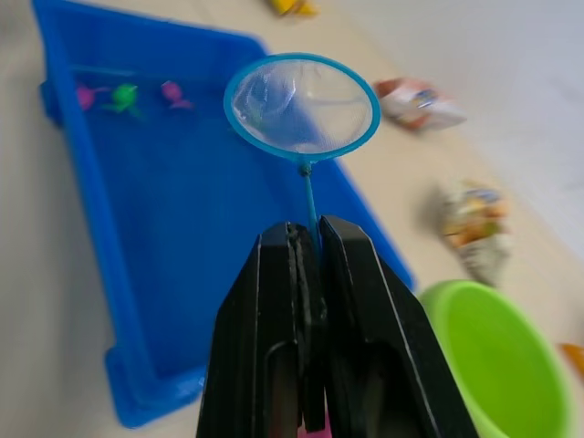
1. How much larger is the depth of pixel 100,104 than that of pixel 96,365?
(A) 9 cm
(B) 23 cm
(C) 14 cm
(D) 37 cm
A
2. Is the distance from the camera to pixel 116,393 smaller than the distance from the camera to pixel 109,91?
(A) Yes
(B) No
A
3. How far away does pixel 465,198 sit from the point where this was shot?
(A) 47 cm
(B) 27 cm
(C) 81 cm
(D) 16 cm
A
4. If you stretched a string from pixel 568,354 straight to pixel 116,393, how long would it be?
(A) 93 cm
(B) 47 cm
B
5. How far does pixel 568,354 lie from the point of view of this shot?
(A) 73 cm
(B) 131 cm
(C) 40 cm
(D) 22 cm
C
